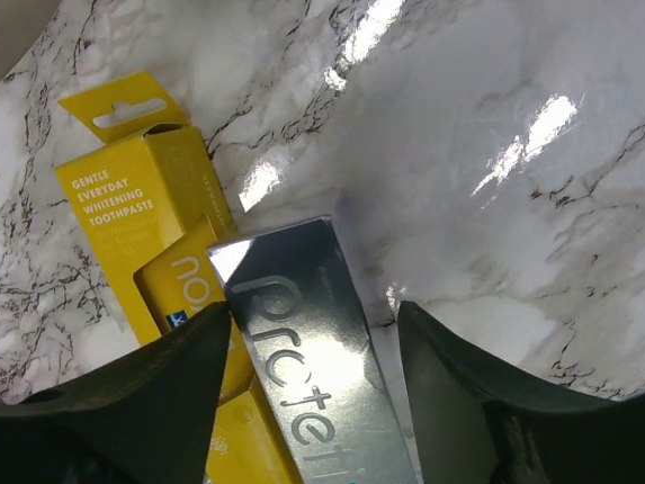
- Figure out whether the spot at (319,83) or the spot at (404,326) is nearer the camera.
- Looks like the spot at (404,326).
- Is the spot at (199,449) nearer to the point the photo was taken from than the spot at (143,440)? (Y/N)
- N
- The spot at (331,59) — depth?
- 0.156 m, roughly.
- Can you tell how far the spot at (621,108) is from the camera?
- It's roughly 0.148 m from the lens.
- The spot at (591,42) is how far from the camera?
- It's 0.144 m away.
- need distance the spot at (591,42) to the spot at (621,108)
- Best guess: 0.025 m.
